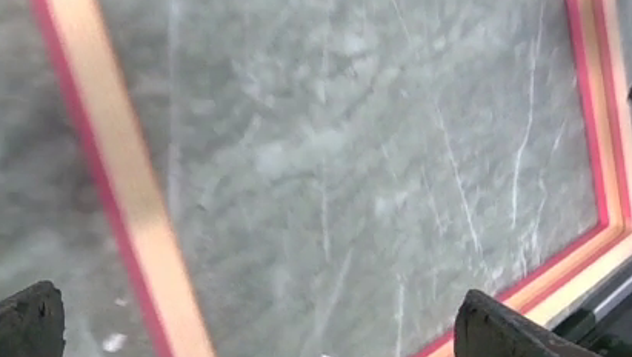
1. Which is nearest the camera out of the surface at (51, 226) and the surface at (602, 31)? Tell me briefly.
It's the surface at (51, 226).
2. Work out how far the surface at (236, 103) is from the camera's viewpoint. Tell me briefly.
Maybe 27.8cm.
3. Say the depth of the surface at (406, 48). Tell me briefly.
It's 33.7cm away.
4. How far do you reckon the surface at (288, 166) is from the surface at (168, 93)? Tell me briefly.
Somewhere around 6.4cm.
5. distance camera the surface at (168, 93)
Tell me briefly.
The surface at (168, 93) sits about 25.9cm away.
6. If you measured straight from the surface at (406, 48) to the surface at (51, 226) with a ruler, what would you get? Tell me briefly.
They're about 19.3cm apart.
